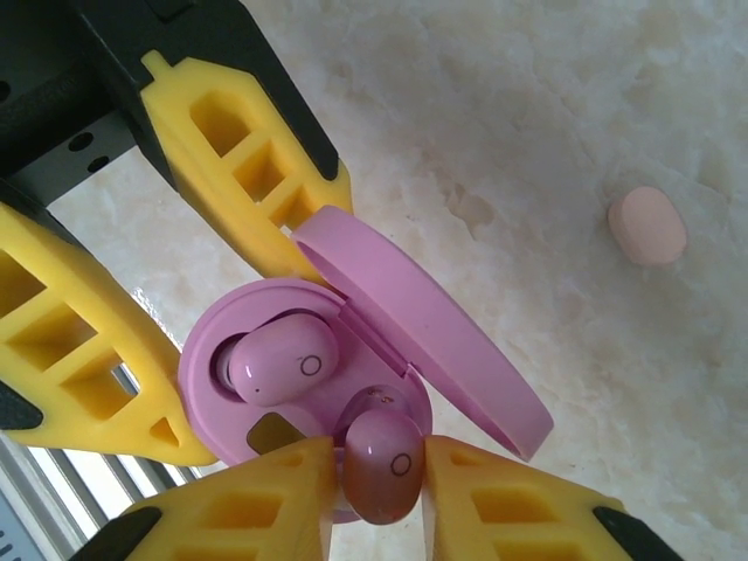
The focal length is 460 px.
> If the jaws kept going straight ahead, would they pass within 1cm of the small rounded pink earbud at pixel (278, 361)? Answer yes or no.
No.
